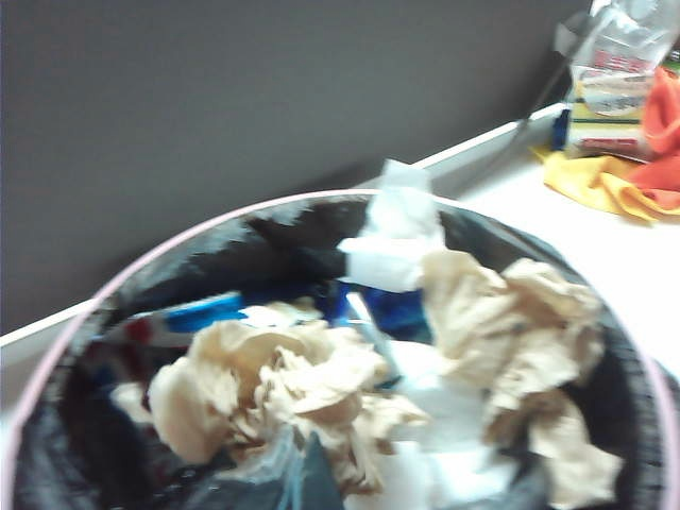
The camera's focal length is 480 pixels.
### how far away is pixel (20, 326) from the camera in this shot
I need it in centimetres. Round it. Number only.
54

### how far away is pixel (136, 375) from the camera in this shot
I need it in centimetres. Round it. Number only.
20

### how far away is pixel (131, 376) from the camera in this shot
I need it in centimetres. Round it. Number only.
20

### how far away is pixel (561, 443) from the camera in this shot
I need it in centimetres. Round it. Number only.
18

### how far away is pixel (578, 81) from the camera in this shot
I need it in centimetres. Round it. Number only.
70

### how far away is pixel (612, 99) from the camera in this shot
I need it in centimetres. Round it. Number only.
67

